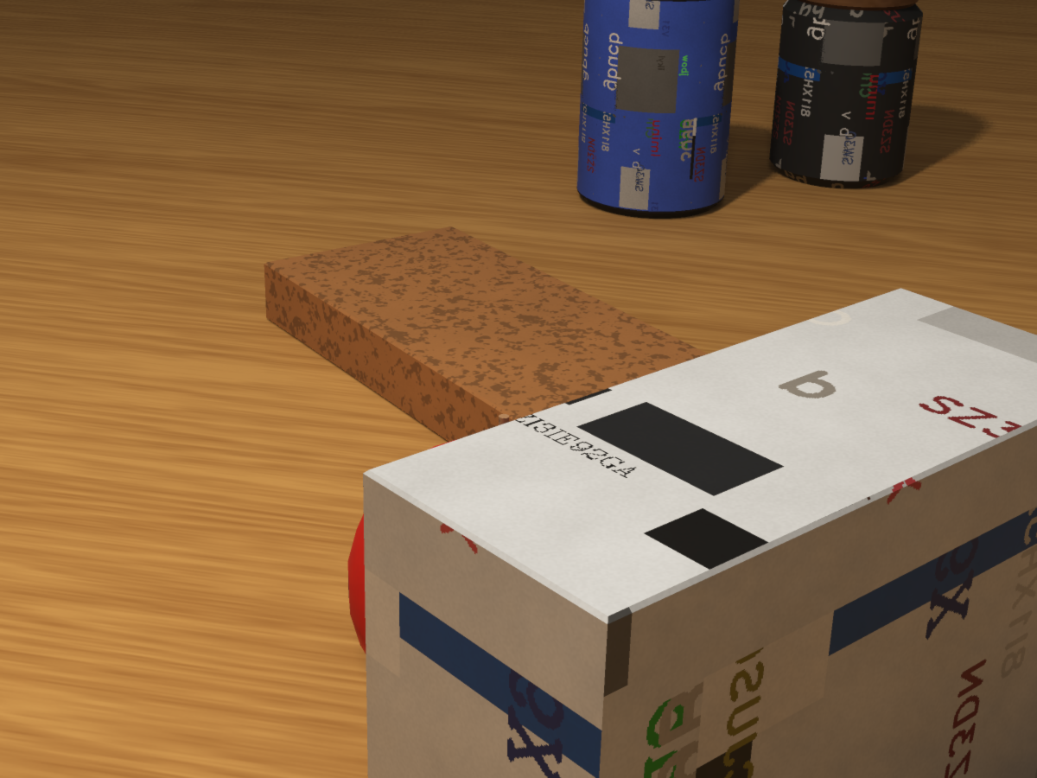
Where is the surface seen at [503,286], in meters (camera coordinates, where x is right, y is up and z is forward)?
(-0.006, 0.039, 0.621)

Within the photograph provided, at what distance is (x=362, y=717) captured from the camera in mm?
406

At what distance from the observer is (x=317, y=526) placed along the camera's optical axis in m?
0.495

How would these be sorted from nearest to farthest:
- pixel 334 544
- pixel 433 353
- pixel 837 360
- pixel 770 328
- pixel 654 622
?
pixel 654 622 → pixel 837 360 → pixel 334 544 → pixel 433 353 → pixel 770 328

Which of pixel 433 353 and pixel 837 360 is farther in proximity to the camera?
pixel 433 353

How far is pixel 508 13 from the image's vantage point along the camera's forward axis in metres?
1.239

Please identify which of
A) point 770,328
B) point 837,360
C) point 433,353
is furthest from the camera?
point 770,328

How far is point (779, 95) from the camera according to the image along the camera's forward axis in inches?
32.97

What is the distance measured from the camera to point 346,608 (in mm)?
452

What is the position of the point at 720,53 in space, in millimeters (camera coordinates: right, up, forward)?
(95, 158, 756)

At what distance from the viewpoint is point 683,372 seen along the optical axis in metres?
0.345

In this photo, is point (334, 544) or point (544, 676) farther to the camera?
point (334, 544)

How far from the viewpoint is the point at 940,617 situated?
326 millimetres

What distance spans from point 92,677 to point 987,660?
22.4 cm

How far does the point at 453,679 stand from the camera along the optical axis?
0.963ft

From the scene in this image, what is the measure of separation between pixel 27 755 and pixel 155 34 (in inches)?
32.90

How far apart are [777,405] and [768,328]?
328 mm

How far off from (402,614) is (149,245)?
46.4cm

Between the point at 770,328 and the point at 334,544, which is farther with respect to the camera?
the point at 770,328

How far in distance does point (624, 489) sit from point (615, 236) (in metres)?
0.471

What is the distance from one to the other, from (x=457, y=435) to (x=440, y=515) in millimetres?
259

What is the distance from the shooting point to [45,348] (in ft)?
2.023

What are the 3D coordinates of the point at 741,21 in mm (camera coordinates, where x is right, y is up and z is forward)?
(171, 282, 1234)
